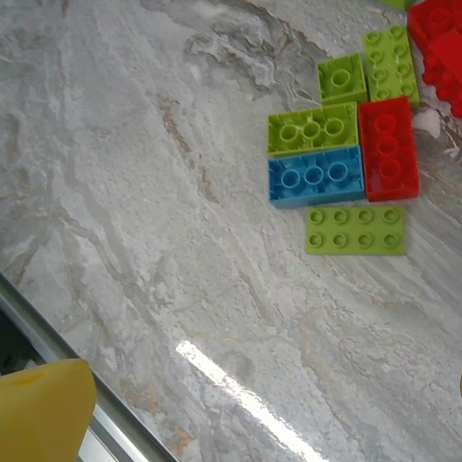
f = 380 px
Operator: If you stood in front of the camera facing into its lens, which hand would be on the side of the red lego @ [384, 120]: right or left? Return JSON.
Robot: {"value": "left"}
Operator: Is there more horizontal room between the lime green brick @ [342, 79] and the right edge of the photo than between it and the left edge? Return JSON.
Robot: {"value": "no"}
